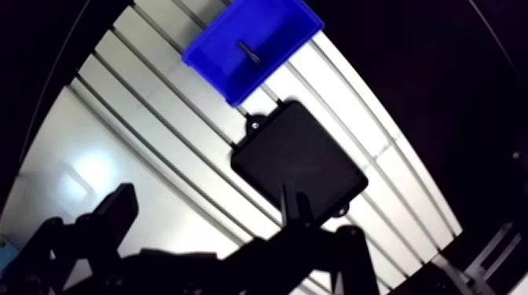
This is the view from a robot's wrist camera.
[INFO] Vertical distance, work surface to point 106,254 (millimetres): 370
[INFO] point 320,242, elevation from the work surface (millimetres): 358
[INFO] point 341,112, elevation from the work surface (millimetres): 0
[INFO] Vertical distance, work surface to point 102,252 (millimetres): 369
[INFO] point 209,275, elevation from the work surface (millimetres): 387
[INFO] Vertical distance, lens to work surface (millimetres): 458
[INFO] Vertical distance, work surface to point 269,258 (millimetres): 378
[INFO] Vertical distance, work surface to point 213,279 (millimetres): 389
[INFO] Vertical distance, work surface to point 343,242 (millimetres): 366
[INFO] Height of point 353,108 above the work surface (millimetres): 0
